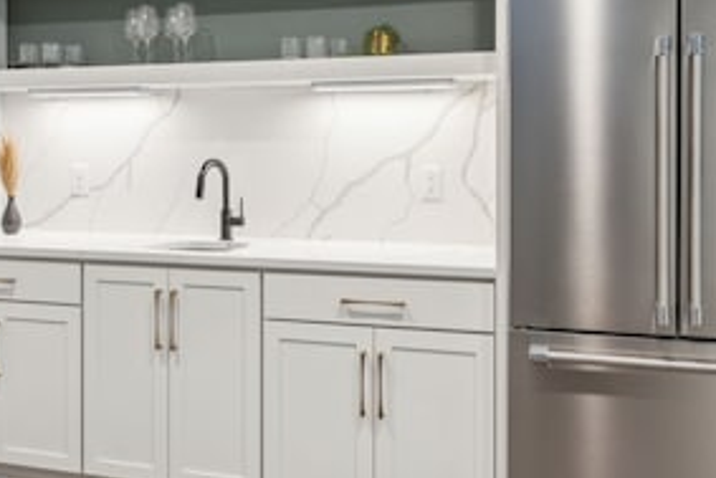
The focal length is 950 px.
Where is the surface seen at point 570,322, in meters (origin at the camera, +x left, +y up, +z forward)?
(-0.58, -0.23, 2.71)

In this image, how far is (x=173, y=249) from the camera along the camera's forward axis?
3369 millimetres

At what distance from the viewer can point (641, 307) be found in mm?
2641

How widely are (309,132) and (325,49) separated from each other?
331 millimetres

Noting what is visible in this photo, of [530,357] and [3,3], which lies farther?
[3,3]

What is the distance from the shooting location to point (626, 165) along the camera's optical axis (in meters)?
2.61

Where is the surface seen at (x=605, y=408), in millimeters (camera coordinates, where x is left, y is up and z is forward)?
(-672, -457, 2700)

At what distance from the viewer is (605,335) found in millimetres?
2686

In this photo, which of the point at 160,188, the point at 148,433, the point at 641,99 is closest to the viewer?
the point at 641,99

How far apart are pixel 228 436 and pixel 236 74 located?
4.16ft

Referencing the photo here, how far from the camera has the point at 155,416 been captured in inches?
126

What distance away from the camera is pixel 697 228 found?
258 cm

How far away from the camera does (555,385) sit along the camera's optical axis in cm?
273

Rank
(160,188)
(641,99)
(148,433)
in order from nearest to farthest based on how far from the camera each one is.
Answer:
1. (641,99)
2. (148,433)
3. (160,188)

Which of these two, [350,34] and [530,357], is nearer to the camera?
[530,357]

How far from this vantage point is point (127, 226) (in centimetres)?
384

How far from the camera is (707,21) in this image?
2.54m

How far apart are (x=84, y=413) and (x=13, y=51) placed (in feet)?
5.51

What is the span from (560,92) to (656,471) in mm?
1053

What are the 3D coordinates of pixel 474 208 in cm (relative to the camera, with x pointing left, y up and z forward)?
(-41, 11, 344)

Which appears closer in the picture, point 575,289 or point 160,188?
point 575,289

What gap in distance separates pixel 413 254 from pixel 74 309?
3.87ft

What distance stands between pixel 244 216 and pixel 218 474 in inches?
39.4
